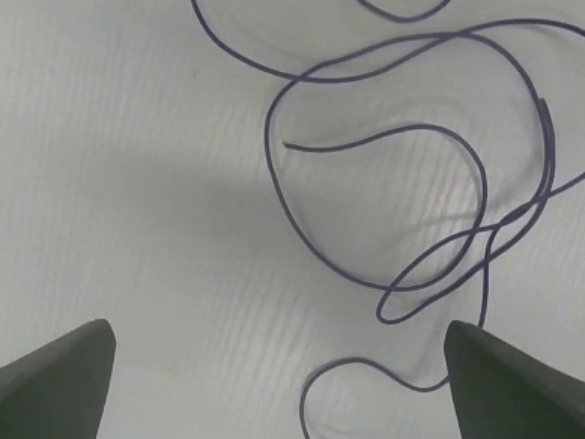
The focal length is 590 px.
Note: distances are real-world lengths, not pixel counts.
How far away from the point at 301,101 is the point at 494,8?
85 mm

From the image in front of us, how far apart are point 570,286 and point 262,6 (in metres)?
0.174

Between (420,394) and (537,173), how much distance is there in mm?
107

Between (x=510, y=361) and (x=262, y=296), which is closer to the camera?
(x=510, y=361)

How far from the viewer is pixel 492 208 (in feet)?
0.816

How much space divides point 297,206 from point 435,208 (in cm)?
5.8

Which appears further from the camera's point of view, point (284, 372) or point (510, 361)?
point (284, 372)

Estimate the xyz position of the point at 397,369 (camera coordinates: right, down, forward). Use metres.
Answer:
(0.047, 0.066, 0.257)

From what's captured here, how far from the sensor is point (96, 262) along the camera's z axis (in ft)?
0.849

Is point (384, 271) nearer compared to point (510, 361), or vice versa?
point (510, 361)

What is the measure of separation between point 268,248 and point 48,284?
10.1cm

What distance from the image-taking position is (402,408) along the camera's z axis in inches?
10.21

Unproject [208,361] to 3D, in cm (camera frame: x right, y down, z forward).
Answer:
(-3.8, 6.3, 26.1)

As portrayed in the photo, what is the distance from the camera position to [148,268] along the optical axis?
0.258m

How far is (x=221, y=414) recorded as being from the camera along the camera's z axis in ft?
0.865

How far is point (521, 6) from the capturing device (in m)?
0.244

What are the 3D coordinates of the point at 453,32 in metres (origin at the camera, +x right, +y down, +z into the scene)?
(0.065, -0.075, 0.243)

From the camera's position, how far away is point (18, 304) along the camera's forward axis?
262mm

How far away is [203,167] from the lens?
25.3 centimetres

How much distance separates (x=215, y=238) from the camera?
0.837 feet

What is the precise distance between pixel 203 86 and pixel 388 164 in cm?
8.4
